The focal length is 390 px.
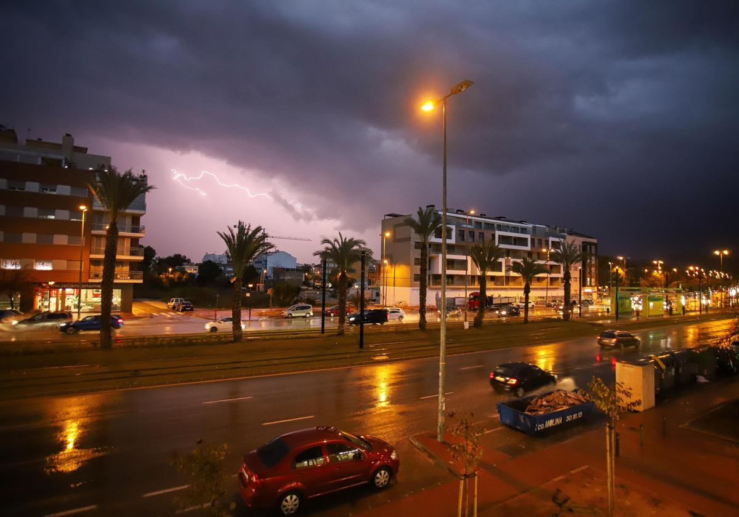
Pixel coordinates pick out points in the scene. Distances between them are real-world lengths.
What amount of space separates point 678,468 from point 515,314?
164ft

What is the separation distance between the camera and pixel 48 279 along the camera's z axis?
160 ft

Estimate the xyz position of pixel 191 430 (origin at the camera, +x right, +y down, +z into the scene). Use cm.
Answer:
(-587, 568, 1297)

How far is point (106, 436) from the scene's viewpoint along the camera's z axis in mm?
12312

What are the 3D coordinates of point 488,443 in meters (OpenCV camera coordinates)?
(3.77, 5.85, 12.42)

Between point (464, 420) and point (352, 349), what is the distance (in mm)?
21067

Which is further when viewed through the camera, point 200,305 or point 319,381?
point 200,305

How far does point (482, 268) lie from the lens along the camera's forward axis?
42.3 meters

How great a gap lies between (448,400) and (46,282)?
176 ft

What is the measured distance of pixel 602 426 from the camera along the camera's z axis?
14133 millimetres

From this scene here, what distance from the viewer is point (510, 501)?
8.87 m

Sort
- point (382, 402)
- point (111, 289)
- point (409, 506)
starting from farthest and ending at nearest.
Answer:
1. point (111, 289)
2. point (382, 402)
3. point (409, 506)

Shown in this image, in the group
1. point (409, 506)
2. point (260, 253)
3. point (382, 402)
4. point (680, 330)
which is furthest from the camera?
point (680, 330)

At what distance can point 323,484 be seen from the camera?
869cm

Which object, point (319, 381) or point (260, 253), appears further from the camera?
point (260, 253)

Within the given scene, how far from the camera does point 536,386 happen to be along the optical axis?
1880 centimetres

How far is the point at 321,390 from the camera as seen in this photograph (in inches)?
721

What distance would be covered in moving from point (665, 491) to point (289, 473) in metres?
8.99

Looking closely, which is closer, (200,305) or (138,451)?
(138,451)

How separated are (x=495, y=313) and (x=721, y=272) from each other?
30.5 meters

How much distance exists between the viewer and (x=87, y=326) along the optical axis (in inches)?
1341

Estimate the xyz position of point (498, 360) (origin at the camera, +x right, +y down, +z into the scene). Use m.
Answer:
(8.67, 6.89, 26.41)

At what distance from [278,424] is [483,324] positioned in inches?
1383
